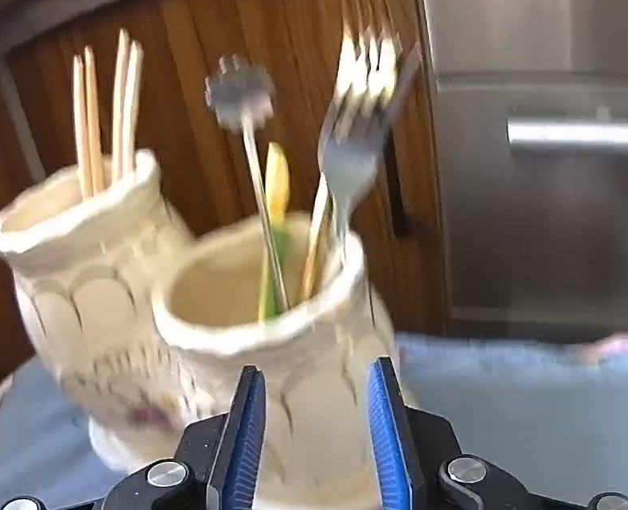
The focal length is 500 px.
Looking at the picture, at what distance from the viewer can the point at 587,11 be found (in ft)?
0.890

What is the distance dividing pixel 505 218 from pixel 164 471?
36.0 centimetres

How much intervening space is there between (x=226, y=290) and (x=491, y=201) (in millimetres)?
252

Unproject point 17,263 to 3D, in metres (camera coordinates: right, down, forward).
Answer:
(-0.118, 0.003, 0.172)

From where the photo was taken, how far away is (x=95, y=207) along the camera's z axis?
0.170m

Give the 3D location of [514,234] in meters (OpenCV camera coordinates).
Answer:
(0.165, -0.017, 0.384)

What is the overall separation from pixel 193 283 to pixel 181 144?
29.1 cm

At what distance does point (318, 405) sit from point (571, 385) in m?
0.158

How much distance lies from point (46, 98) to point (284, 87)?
300 millimetres

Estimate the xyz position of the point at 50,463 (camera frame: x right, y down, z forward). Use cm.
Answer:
(-16.2, 12.8, 25.3)

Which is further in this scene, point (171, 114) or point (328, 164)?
point (171, 114)

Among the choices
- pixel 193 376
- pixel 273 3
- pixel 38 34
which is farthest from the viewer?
pixel 38 34

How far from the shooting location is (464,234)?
1.318 ft

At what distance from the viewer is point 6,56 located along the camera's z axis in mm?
469

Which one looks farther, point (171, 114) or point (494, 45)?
point (171, 114)

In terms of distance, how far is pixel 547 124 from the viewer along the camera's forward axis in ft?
0.960

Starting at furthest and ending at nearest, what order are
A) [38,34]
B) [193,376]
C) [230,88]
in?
[38,34] → [230,88] → [193,376]

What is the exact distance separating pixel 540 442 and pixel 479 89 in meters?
0.244

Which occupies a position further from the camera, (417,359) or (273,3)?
(273,3)

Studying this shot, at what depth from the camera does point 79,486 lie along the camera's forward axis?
238 millimetres

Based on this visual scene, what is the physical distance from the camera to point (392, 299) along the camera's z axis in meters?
0.461

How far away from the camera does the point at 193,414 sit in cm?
17.1

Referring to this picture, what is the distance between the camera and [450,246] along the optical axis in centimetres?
41.3
